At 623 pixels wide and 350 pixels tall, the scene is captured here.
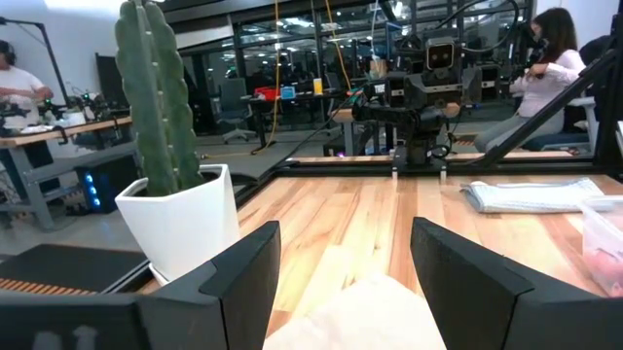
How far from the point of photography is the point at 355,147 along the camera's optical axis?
2.30 m

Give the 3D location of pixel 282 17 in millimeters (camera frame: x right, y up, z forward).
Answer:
(-435, 2183, 4245)

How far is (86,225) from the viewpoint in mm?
2696

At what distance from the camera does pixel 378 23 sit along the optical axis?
3.90 meters

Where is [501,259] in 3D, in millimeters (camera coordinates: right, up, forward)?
(44, -19, 74)

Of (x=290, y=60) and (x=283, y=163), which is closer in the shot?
(x=283, y=163)

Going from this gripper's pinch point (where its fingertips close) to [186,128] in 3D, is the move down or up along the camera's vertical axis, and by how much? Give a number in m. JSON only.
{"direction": "up", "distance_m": 0.082}

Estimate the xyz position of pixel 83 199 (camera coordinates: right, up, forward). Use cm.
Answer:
(-220.9, -20.9, 297.1)

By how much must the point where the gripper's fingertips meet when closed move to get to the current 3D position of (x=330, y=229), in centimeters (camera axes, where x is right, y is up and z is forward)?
(1.6, -7.0, 42.8)

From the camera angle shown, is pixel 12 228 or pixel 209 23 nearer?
pixel 12 228

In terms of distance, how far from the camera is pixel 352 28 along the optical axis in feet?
13.34

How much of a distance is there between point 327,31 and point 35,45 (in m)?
3.20

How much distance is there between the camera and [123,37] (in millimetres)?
338

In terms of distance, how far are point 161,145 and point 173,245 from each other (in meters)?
0.12

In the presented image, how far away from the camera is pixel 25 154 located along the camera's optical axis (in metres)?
2.55

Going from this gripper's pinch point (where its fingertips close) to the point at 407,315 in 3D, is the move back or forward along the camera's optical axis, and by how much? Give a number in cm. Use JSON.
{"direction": "forward", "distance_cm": 22.3}

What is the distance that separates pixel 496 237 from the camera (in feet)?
1.50

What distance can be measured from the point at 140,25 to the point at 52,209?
3.47 meters

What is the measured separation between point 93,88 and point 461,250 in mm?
4454

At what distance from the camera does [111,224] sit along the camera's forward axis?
266.4cm

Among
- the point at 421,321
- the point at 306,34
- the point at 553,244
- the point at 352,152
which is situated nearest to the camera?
the point at 421,321

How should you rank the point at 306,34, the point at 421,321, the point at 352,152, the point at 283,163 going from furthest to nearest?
the point at 306,34, the point at 352,152, the point at 283,163, the point at 421,321

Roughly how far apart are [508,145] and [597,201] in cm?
34.9

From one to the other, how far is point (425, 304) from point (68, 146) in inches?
145.05

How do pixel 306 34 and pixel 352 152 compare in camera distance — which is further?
pixel 306 34

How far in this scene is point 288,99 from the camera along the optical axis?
407.1 cm

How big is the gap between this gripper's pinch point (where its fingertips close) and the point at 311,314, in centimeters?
27.4
